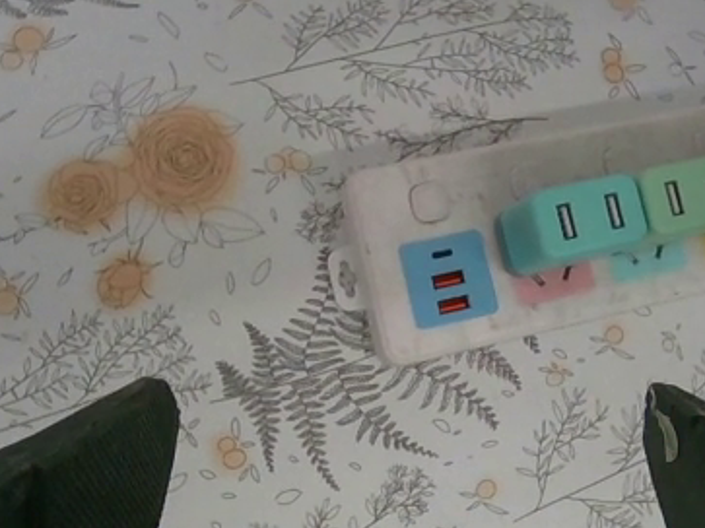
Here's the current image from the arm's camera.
- Rotate this picture by 180°. Which side is the teal plug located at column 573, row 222 on relative to the white power strip, left or right?
- Left
- After a left-right flip of the image, is the white power strip to the right or left of the teal plug?
- Right
